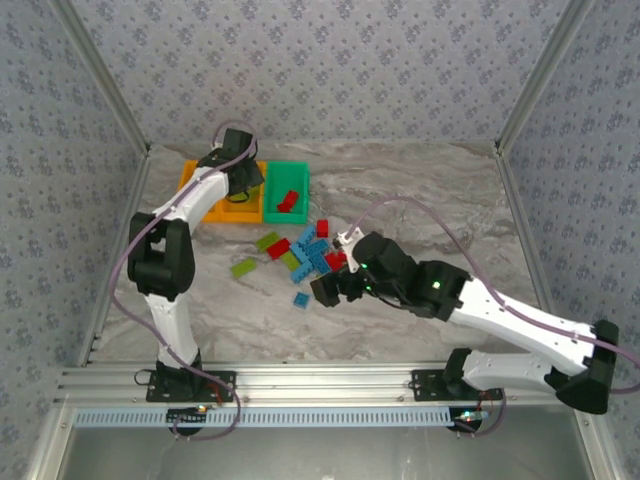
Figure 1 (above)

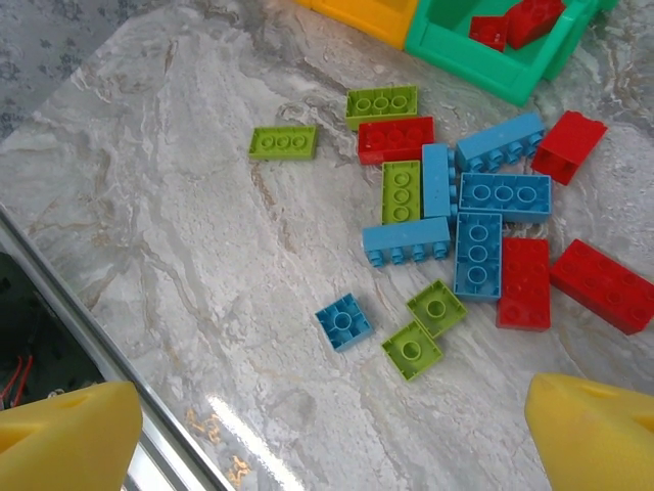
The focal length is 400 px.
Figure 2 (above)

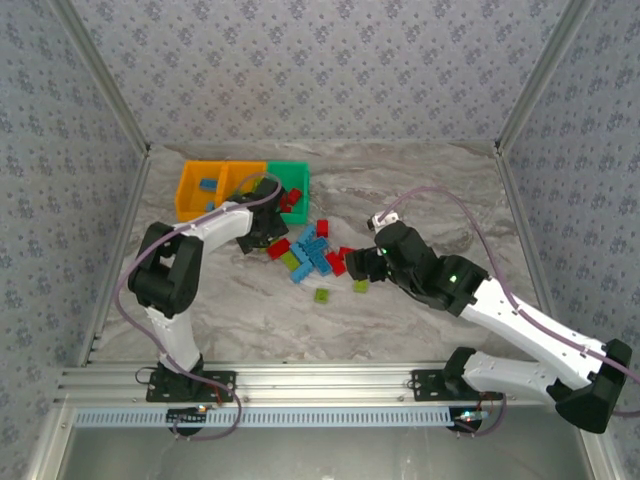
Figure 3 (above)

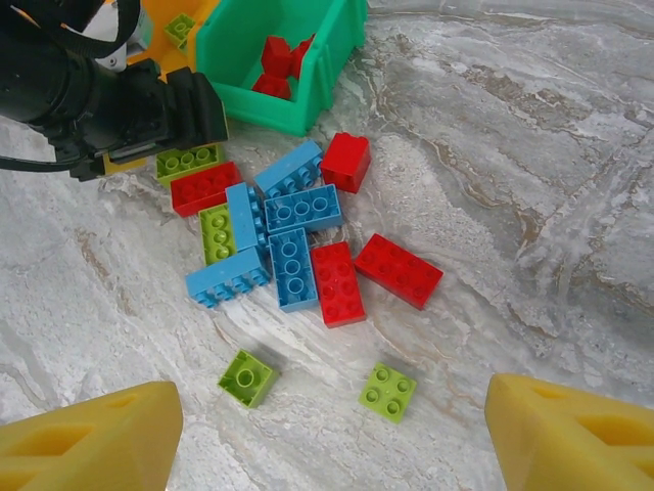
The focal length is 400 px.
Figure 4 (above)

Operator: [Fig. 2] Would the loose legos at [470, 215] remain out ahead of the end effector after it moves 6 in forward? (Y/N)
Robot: Y.
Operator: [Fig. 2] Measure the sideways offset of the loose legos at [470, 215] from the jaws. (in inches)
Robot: The TCP must translate sideways to align with the loose legos at [470, 215], by 4.2 in right.
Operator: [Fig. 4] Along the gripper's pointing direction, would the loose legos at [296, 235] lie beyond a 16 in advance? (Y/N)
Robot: N.
